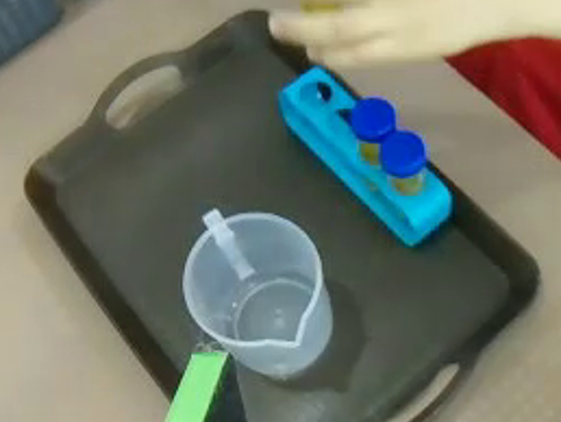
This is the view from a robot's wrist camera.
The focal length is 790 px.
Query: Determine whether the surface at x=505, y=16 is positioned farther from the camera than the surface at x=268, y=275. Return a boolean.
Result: false
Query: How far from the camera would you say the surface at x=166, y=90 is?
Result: 0.755 metres
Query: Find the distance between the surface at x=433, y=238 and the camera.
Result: 0.646 metres
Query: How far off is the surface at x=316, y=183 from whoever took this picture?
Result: 0.686 metres
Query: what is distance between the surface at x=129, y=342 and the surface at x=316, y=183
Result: 0.210 metres
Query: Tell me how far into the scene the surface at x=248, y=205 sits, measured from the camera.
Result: 0.688 metres
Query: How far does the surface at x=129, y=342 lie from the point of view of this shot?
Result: 0.625 metres
